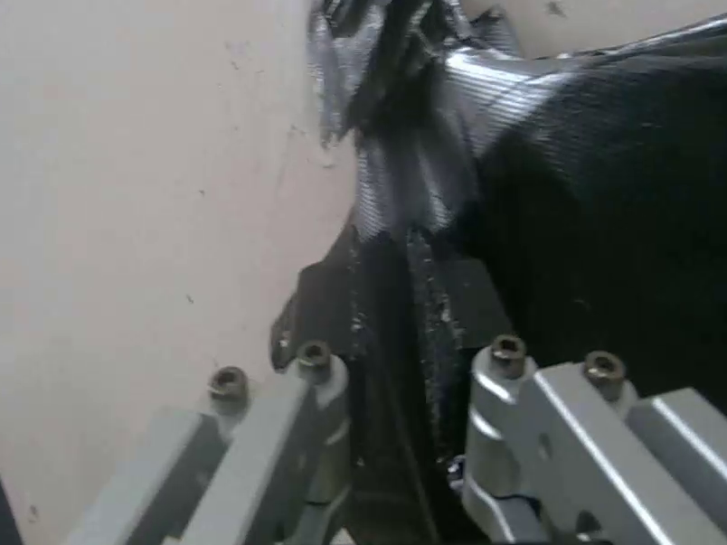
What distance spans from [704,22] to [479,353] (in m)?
0.094

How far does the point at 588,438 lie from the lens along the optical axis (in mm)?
68

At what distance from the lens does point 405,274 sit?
0.427 feet

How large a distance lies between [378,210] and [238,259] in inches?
6.58

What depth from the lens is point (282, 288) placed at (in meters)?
0.256

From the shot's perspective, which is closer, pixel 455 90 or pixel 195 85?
pixel 455 90

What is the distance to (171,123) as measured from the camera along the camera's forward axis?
28.7cm

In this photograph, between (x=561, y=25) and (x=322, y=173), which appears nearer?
(x=561, y=25)

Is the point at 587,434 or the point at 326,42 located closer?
the point at 587,434

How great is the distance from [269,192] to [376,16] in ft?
0.451

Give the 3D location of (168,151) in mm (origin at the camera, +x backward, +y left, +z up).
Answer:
(-298, 136, 63)

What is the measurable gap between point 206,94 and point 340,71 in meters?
0.161

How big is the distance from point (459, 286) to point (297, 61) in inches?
5.46

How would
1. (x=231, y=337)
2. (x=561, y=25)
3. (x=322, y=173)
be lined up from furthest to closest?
(x=231, y=337), (x=322, y=173), (x=561, y=25)

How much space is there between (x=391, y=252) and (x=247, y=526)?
3.18 inches

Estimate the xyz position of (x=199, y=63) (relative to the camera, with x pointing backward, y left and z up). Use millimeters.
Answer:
(-254, 98, 93)

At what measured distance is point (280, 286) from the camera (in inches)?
10.11

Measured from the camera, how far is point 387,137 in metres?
0.130

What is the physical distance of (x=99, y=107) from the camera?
0.347 meters

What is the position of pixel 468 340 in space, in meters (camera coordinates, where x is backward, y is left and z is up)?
(-0.094, -0.022, -0.011)

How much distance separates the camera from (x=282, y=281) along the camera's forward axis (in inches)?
10.04

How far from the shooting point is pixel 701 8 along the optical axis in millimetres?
117

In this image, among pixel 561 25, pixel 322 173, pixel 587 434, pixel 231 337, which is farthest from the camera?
pixel 231 337
